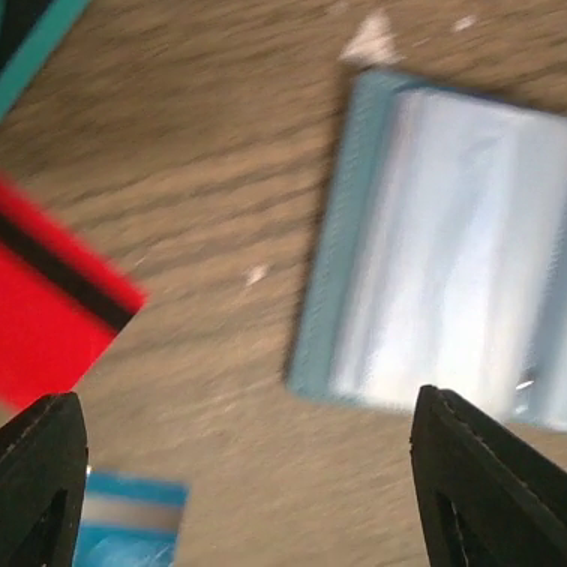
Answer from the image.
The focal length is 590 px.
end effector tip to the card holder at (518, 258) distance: 12.2 cm
